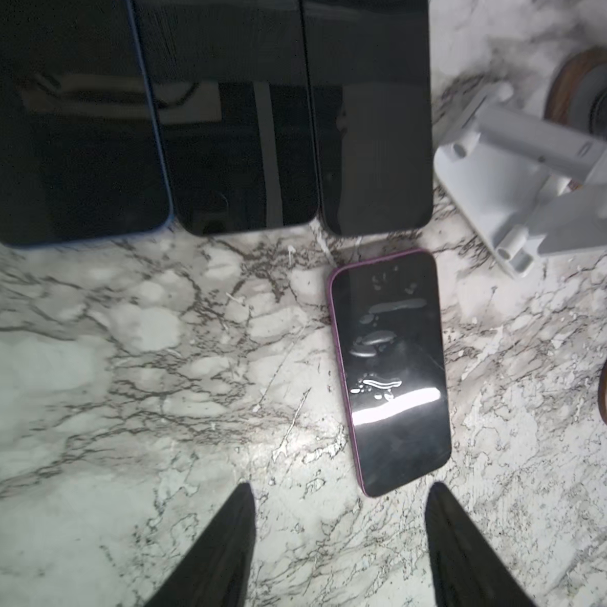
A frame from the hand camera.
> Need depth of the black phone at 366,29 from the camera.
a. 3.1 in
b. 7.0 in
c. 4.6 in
b
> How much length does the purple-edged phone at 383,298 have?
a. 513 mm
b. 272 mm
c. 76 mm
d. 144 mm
d
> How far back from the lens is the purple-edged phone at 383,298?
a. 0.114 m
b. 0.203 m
b
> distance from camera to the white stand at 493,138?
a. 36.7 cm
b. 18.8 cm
b
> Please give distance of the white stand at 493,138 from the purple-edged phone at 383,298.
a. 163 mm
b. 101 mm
b
